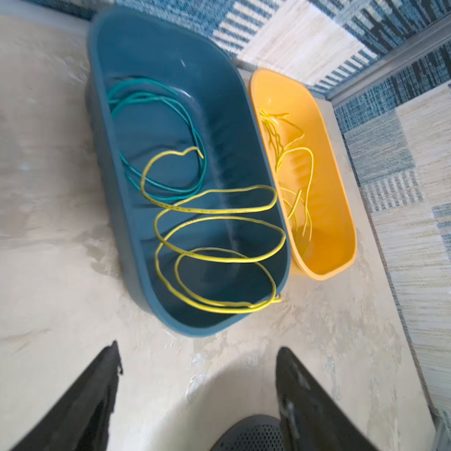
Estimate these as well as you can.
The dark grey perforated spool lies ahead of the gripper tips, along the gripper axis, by 0.075 m.
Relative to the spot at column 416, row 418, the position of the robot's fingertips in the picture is higher.
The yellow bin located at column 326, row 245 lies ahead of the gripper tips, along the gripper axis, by 0.252 m.
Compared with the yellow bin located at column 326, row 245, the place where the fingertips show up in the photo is lower.
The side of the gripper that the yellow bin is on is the right.
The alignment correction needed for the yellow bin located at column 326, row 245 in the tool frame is 0.193 m to the right and 0.113 m down.
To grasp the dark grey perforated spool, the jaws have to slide right.
